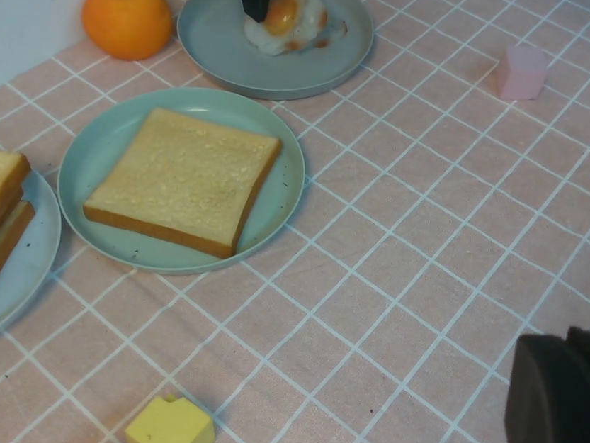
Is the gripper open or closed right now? It looks open.
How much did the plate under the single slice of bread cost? Can't tell from the photo.
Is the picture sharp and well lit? It's lit well enough to see everything clearly, though the image looks a little soft.
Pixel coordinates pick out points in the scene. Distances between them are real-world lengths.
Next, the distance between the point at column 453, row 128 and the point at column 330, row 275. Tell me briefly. I get 7.6 inches.
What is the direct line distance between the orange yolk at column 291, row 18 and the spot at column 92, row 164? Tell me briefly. Around 8.8 inches.
